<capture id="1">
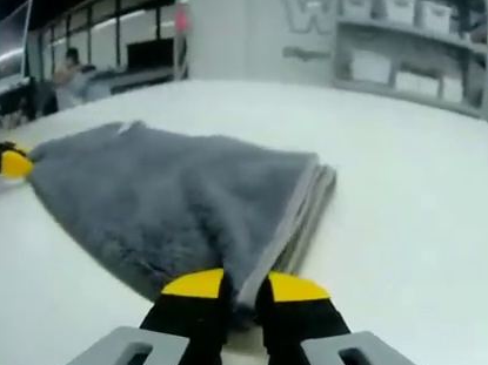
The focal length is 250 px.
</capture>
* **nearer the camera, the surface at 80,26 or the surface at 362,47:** The surface at 362,47
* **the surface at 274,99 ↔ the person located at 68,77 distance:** 2.83m
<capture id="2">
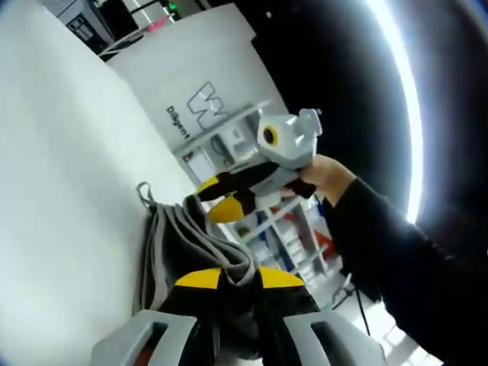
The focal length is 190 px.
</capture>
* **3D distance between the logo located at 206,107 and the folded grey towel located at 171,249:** 2.81m
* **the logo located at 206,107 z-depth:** 2.66m
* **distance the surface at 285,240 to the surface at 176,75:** 3.28m
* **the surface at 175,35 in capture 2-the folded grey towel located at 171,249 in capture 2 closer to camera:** The folded grey towel located at 171,249 in capture 2
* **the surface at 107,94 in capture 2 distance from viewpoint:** 0.32m
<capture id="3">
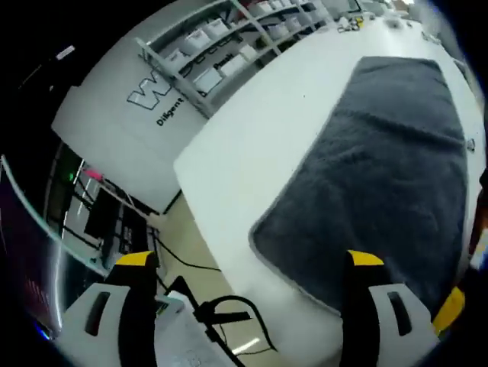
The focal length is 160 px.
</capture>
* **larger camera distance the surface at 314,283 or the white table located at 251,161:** The white table located at 251,161
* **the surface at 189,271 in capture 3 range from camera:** 1.41m
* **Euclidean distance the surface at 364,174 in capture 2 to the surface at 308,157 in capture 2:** 3.52m
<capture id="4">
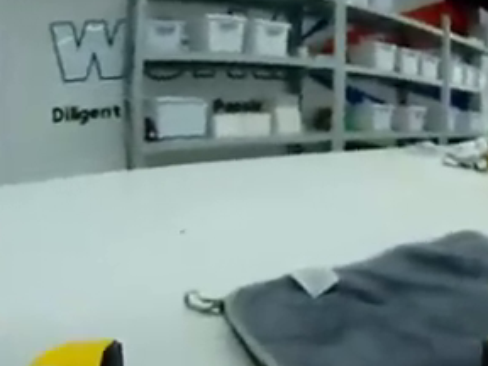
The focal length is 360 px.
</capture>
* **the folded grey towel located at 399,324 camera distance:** 0.24m
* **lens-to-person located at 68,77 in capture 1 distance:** 2.23m
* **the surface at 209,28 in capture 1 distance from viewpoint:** 2.56m
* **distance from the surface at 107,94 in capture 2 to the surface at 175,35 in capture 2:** 3.06m
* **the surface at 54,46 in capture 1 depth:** 3.68m
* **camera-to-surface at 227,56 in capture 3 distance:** 2.14m
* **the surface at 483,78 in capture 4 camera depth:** 3.84m
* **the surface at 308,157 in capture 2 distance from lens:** 0.26m
